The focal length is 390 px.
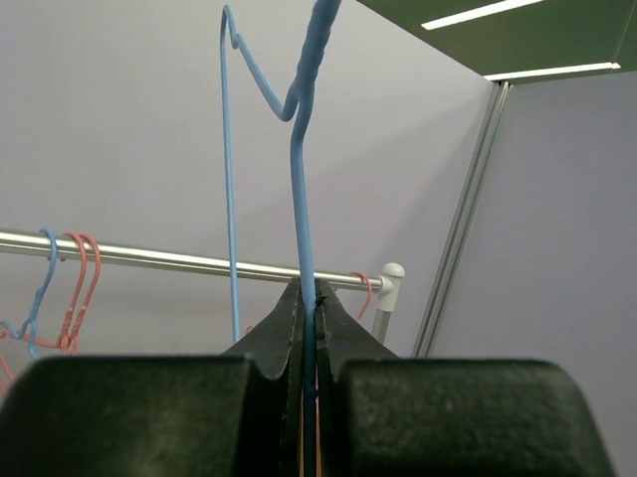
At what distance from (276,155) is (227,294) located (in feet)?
0.79

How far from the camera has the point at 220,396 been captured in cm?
3.2

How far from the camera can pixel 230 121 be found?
575 millimetres

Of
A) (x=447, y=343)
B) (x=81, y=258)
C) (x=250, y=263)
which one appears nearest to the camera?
(x=81, y=258)

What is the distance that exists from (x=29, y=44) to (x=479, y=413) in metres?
0.59

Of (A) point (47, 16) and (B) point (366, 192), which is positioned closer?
(A) point (47, 16)

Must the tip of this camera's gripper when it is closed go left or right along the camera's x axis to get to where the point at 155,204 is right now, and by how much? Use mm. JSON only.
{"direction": "left", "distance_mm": 233}

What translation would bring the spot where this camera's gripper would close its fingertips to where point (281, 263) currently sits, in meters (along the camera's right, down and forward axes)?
(-0.066, 0.019, 0.530)

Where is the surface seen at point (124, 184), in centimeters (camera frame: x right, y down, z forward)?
(-26.7, -7.9, 52.7)

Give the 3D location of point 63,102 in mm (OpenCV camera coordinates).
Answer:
(-315, -171, 470)

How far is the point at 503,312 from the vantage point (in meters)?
0.80

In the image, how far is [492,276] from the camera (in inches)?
32.60

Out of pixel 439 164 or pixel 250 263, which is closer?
pixel 250 263

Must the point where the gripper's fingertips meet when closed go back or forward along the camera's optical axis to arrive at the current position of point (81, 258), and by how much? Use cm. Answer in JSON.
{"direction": "forward", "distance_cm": 19.0}

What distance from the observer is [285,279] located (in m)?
0.44

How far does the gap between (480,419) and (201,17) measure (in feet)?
2.01

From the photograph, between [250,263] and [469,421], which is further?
[250,263]

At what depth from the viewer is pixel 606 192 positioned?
677 millimetres

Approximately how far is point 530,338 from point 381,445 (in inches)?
32.88

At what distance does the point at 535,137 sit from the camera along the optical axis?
0.80 m

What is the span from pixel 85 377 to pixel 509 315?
0.86 meters

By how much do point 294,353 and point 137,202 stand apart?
0.53 metres

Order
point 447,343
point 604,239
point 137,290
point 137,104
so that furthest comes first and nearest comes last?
point 447,343, point 604,239, point 137,290, point 137,104

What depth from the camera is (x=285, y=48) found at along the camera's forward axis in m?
0.59

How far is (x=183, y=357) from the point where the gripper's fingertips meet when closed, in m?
0.12

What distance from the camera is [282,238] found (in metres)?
0.67

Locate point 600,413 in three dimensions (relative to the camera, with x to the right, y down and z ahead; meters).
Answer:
(0.465, 0.285, 0.635)
